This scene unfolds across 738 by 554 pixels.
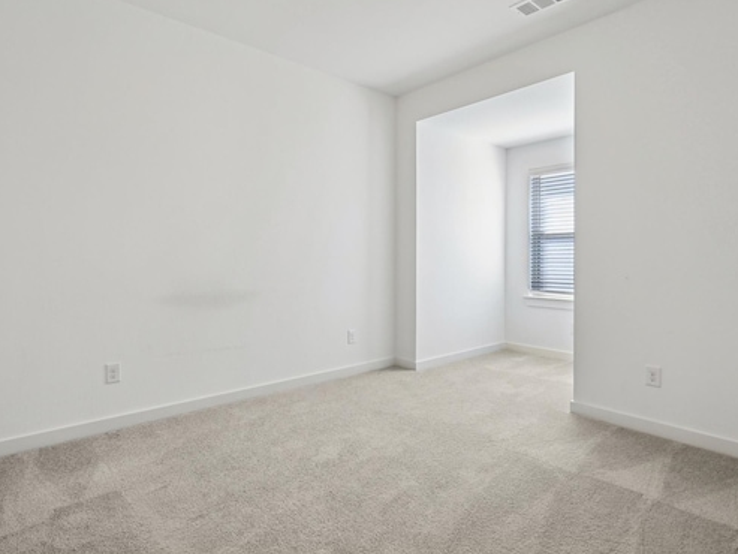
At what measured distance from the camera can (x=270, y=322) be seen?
3.53 metres

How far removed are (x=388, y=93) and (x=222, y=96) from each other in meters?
1.81

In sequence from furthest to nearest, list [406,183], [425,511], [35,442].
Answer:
1. [406,183]
2. [35,442]
3. [425,511]

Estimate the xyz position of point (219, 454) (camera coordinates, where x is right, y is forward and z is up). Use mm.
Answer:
(-827, 2454, -970)

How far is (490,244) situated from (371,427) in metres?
3.06

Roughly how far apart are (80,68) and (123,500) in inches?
93.4

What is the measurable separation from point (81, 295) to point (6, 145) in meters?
0.90

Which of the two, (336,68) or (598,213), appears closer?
(598,213)

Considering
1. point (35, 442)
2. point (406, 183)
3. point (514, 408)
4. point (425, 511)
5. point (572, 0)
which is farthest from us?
point (406, 183)

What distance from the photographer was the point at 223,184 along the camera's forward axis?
320cm

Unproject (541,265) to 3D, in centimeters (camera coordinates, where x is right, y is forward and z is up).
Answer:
(191, 533, 13)

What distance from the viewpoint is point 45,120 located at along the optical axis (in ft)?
7.84

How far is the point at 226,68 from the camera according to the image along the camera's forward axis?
10.4ft

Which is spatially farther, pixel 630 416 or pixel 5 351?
pixel 630 416

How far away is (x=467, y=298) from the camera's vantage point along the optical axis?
16.5 feet

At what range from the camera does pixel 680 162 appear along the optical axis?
2.84m

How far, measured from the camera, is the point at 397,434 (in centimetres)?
283

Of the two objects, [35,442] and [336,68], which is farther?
[336,68]

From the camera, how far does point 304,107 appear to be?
12.2 feet

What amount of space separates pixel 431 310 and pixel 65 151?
131 inches

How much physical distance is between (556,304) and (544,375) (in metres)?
1.04

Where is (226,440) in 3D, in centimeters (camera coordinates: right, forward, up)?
(-84, 263, -96)

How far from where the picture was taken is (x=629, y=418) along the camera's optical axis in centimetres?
308
